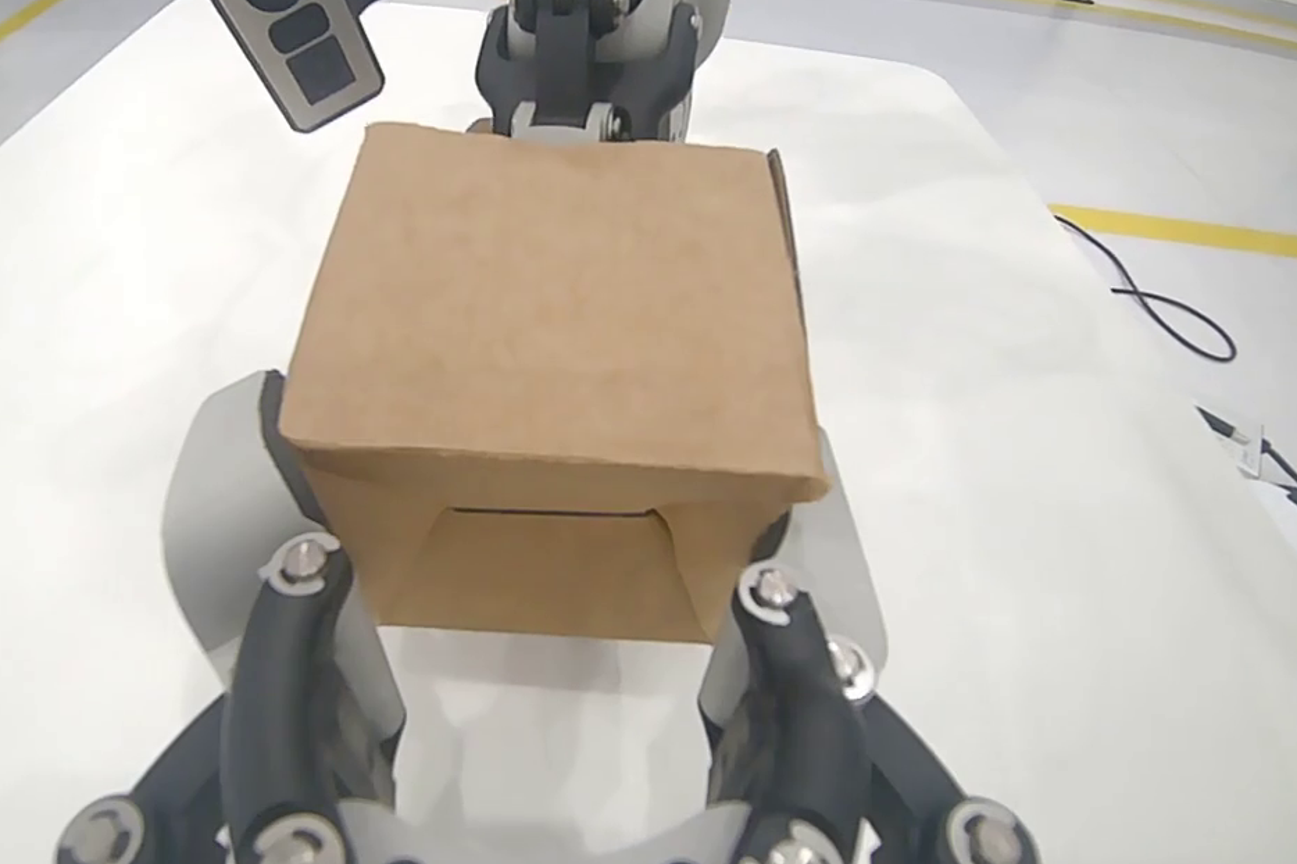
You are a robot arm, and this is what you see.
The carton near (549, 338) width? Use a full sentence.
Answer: Measured across, the carton near (549, 338) comes to 7.8 centimeters.
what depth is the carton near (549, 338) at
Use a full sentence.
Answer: In camera coordinates, the carton near (549, 338) has a depth of 10.3 centimeters.
